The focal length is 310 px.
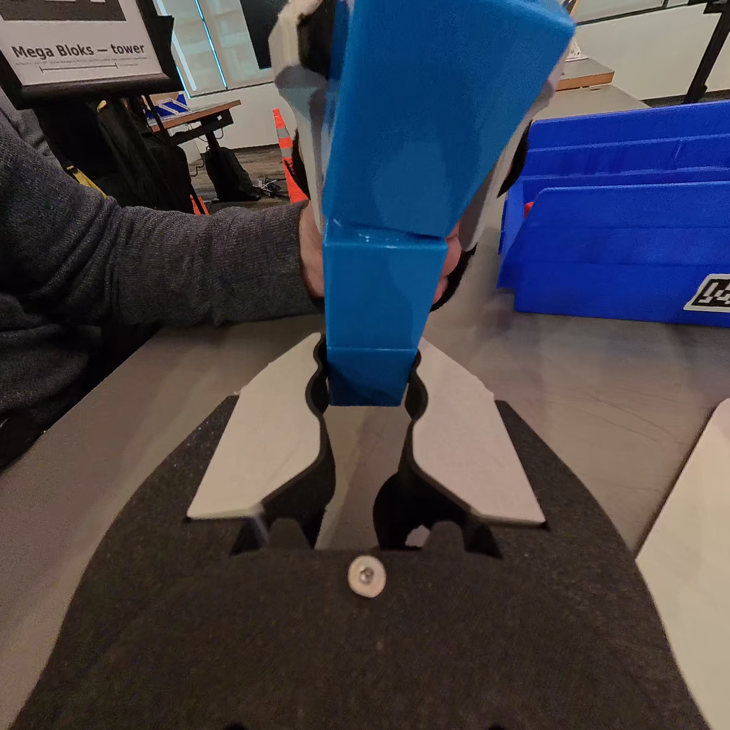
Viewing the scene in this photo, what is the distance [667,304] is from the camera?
8.81 inches

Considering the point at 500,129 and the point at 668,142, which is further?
the point at 668,142

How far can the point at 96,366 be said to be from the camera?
1.018 ft

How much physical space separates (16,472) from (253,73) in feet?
19.174

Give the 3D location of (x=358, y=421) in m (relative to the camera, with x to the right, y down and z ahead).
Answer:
(-0.004, 0.040, 0.215)

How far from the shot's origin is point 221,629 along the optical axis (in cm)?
4.3

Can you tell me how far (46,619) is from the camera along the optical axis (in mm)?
157

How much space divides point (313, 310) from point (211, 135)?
10.799 ft

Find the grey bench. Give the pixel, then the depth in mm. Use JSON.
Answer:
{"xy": [553, 394], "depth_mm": 208}

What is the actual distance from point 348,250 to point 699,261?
0.252 metres

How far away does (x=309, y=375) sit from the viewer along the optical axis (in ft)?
0.328

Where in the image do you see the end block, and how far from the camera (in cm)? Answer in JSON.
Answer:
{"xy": [367, 375], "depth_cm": 11.6}

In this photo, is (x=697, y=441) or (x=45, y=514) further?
(x=45, y=514)

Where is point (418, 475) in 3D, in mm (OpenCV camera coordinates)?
(12, 25, 69)

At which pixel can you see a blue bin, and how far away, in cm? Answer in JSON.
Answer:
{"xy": [632, 221], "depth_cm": 18.9}

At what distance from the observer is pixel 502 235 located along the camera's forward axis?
280mm

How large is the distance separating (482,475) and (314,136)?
0.099 meters

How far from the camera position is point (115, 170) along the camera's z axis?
48.83 inches

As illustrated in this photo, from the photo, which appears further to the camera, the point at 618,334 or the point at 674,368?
the point at 618,334

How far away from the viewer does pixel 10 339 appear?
0.764 ft
